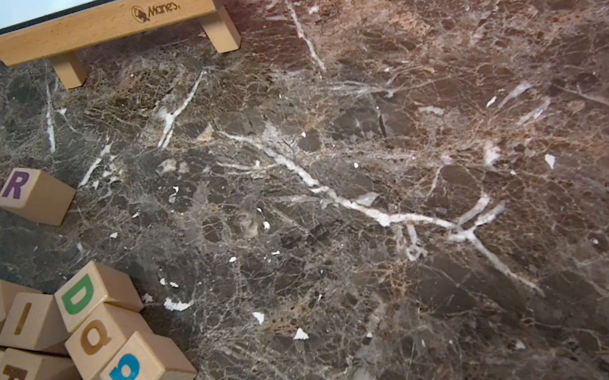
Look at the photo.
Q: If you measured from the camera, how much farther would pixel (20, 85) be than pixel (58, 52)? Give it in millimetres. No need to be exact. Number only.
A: 86
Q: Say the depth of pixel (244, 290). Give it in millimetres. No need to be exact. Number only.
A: 226
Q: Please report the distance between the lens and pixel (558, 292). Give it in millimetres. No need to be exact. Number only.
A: 166
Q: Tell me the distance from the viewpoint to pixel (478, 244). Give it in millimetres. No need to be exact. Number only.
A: 189
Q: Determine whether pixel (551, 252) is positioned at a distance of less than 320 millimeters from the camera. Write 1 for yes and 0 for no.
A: 1
